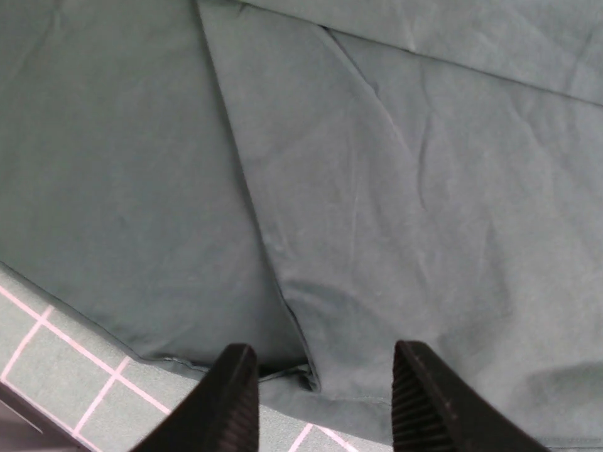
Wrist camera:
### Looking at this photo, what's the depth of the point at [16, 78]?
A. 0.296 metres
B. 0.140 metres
A

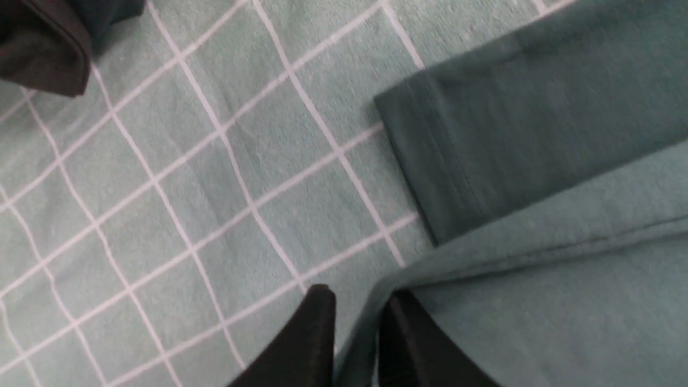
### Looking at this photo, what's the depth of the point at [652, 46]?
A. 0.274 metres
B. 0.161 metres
B

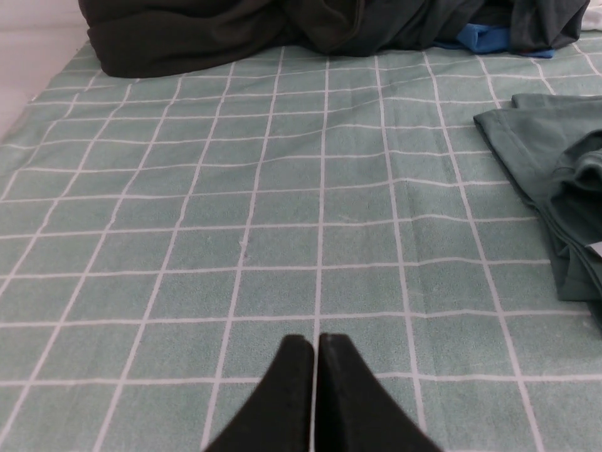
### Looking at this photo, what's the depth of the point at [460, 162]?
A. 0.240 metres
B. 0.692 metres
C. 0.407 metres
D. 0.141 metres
C

